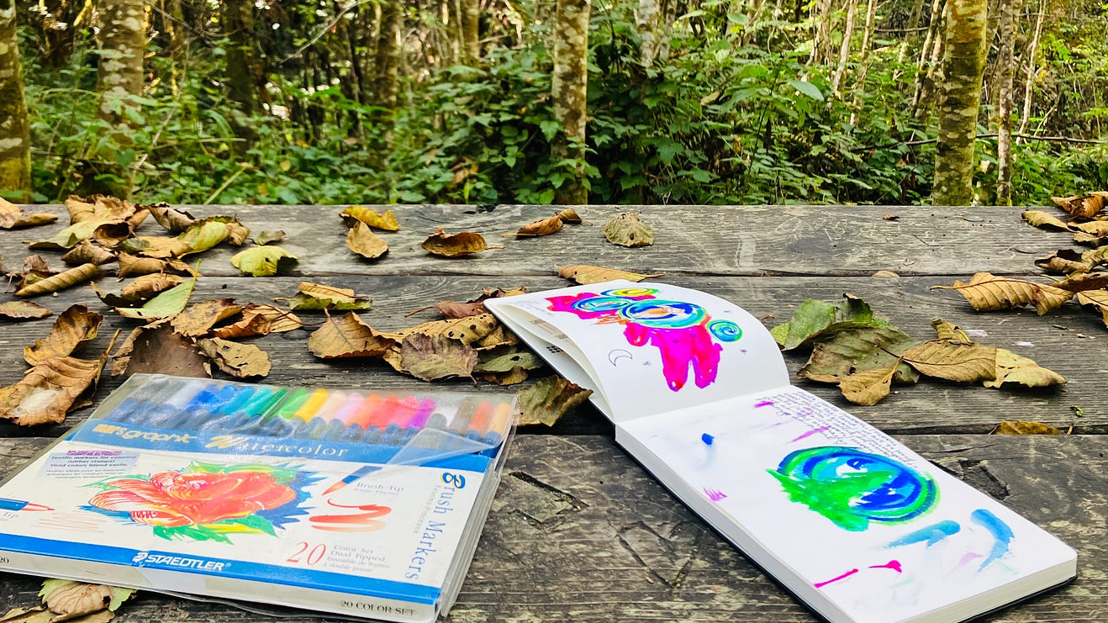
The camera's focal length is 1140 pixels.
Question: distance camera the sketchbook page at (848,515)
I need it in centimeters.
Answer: About 44.6 cm from the camera.

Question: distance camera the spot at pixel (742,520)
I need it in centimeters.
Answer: About 44.6 cm from the camera.

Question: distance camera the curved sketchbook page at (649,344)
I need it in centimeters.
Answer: About 57.6 cm from the camera.

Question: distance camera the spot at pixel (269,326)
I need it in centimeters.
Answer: About 68.6 cm from the camera.

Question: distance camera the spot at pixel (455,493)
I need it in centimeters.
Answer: About 45.6 cm from the camera.

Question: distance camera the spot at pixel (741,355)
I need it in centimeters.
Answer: About 58.3 cm from the camera.

